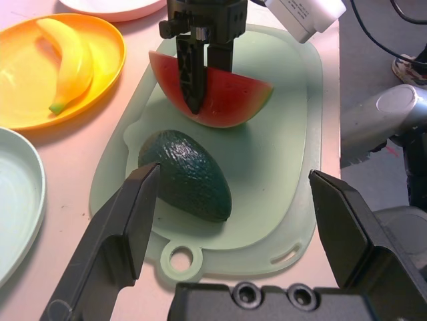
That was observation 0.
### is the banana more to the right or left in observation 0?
left

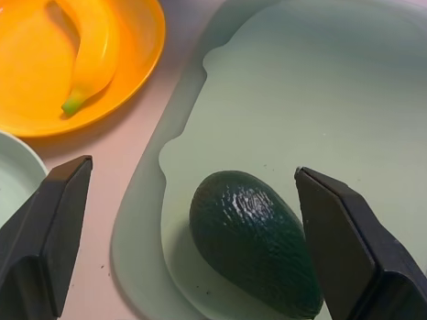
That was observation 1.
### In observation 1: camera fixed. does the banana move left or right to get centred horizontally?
right

